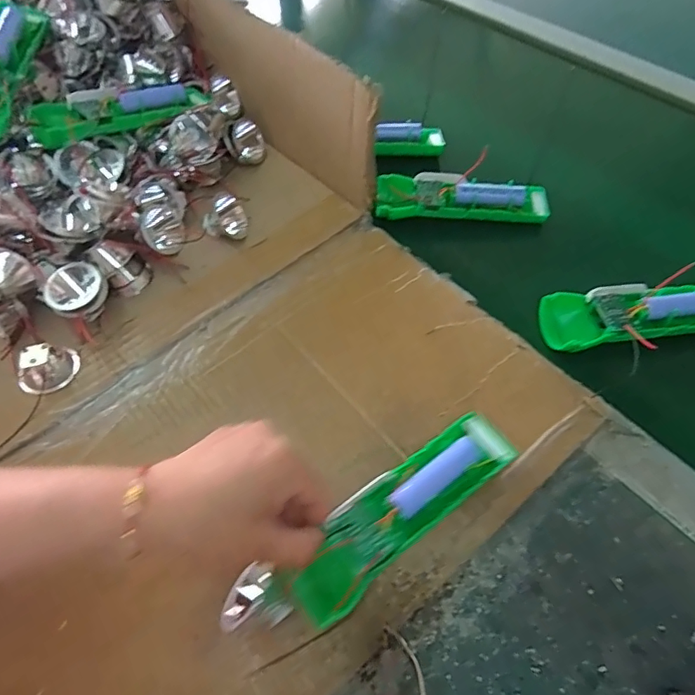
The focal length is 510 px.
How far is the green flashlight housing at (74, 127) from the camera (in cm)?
48.7
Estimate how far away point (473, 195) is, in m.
0.488
